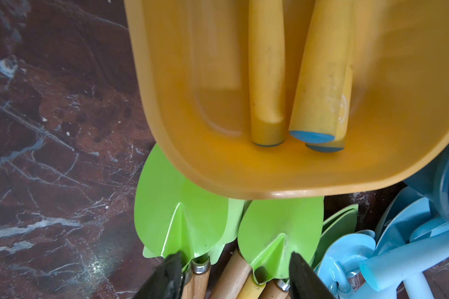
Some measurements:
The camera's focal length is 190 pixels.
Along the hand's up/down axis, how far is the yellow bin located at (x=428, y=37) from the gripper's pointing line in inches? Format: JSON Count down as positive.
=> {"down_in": -3.8}
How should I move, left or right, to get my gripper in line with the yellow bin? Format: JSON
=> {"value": "right"}
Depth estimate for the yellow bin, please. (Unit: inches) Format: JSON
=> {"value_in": 4.4}
